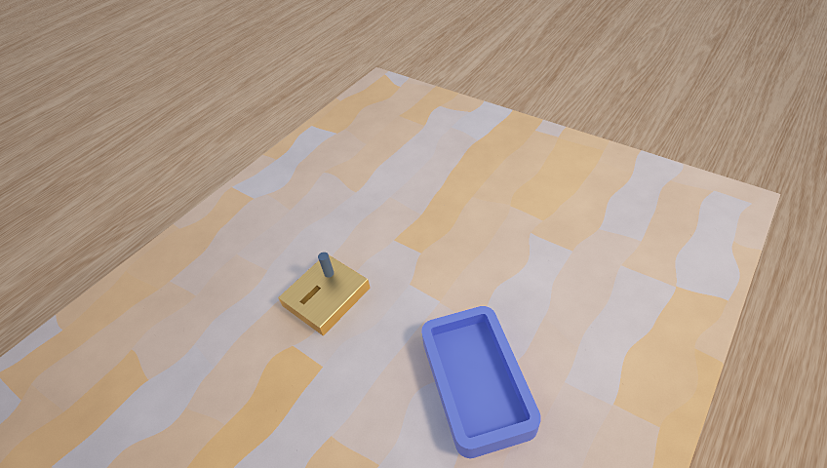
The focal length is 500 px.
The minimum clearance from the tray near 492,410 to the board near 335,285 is 8 cm.
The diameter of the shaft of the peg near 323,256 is 1 cm.
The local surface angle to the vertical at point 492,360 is 90 deg.
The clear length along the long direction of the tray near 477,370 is 10 cm.
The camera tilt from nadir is 42 deg.
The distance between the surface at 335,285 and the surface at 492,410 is 18 cm.
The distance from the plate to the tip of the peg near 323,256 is 3 cm.
